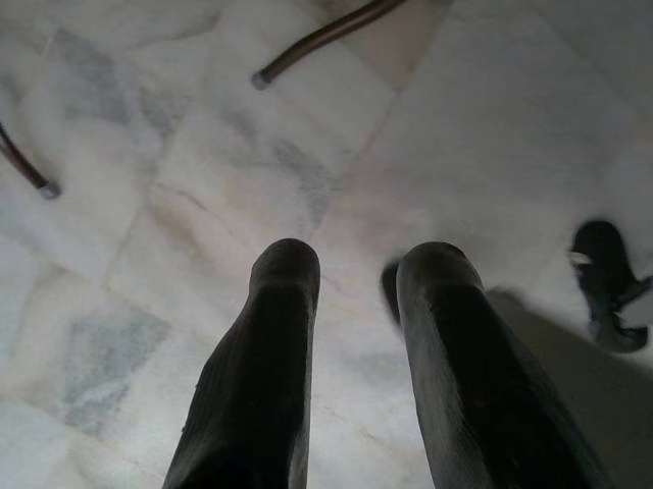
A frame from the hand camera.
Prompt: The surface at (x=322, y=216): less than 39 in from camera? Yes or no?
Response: yes

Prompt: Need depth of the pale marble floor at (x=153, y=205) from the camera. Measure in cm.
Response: 65.5 cm

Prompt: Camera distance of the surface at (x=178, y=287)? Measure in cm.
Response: 65.6 cm

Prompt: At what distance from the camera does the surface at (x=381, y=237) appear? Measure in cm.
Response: 61.8 cm

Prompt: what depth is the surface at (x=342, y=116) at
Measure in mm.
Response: 626 mm

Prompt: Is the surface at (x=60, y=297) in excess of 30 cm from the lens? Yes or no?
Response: yes

